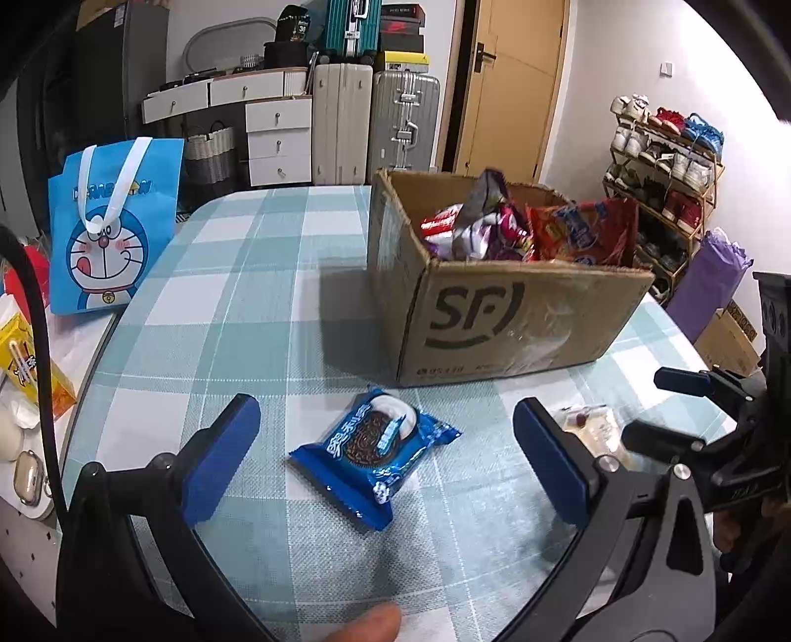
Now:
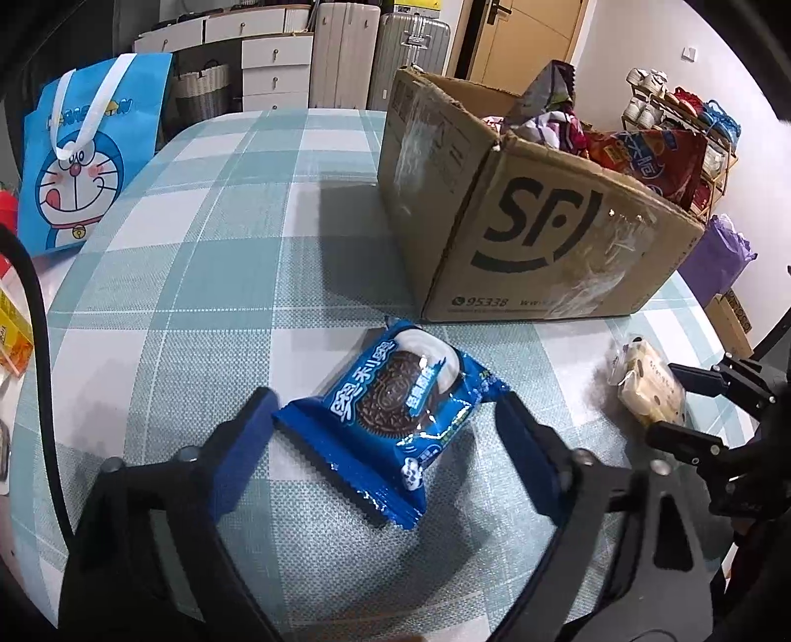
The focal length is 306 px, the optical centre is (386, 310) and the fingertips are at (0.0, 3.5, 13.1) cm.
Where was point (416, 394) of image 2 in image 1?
[384, 439]
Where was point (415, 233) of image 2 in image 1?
[388, 322]
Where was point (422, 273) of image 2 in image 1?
[393, 353]
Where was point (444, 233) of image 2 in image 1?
[402, 328]
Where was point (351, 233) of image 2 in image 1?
[345, 316]
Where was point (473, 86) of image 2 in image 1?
[440, 175]
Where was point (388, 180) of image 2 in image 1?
[373, 269]
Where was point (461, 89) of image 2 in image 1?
[428, 182]
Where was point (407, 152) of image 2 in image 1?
[382, 252]
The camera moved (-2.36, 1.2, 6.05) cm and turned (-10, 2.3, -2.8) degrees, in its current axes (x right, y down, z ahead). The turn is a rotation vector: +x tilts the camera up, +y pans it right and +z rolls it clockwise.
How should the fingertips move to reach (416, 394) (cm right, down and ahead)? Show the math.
Same point in image 1: (384, 439)
Lens distortion: small
With the camera's turn undone = (384, 439) rotated by (10, -2.3, 2.8) degrees = (367, 379)
Shift in x = 367 - 416 = -49 px
Pixels from centre = 367 - 386 = -19 px
Depth = (focal length * move right - pixels from centre * move ahead) / shift = (306 * (-2.36) - (-19) * 6.05) / (-49) = (-722.16 - (-114.95)) / (-49) = -607.21 / (-49) = 12.4 cm
Right of the camera = (x - centre x) * depth / focal length = (416 - 386) * 12.4 / 306 = 1.2 cm
Down from the camera = (y - centre y) * depth / focal length = (394 - 310) * 12.4 / 306 = 3.4 cm
From the fingertips = (right, down, depth) - fingertips = (1.2, 3.4, 12.4) - (0.0, 3.5, 13.1) = (1.2, -0.1, -0.7) cm
Is that point where the fingertips would close? yes
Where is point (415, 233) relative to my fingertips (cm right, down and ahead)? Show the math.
Same point in image 1: (388, 322)
Lens distortion: small
With the camera's turn undone = (388, 322) rotated by (10, -2.3, 2.8) degrees = (376, 268)
Shift in x = 376 - 415 = -39 px
Pixels from centre = 376 - 386 = -10 px
Depth = (focal length * move right - pixels from centre * move ahead) / shift = (306 * (-2.36) - (-10) * 6.05) / (-39) = (-722.16 - (-60.5)) / (-39) = -661.66 / (-39) = 17.0 cm
Right of the camera ~ 1.7 cm
Down from the camera ~ -4.4 cm
From the fingertips = (right, down, depth) - fingertips = (1.7, -4.4, 17.0) - (0.0, 3.5, 13.1) = (1.7, -7.9, 3.9) cm
Is that point where the fingertips would close? no
